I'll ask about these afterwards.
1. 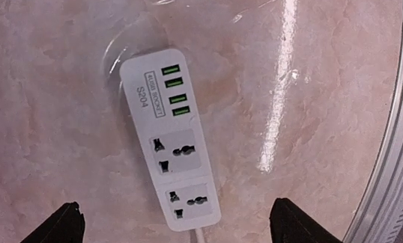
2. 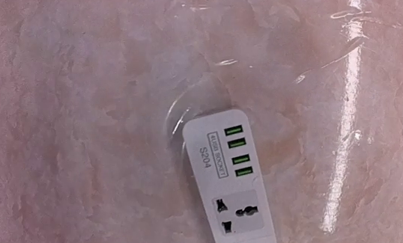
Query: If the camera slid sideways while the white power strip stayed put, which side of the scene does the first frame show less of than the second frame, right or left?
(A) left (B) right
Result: A
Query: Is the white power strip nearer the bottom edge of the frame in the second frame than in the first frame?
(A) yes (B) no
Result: A
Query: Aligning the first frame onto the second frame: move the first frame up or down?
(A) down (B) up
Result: A
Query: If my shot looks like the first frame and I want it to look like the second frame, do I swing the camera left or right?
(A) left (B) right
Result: A
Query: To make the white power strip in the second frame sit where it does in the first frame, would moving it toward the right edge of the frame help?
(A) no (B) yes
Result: A
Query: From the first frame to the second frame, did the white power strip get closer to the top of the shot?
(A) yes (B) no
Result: B
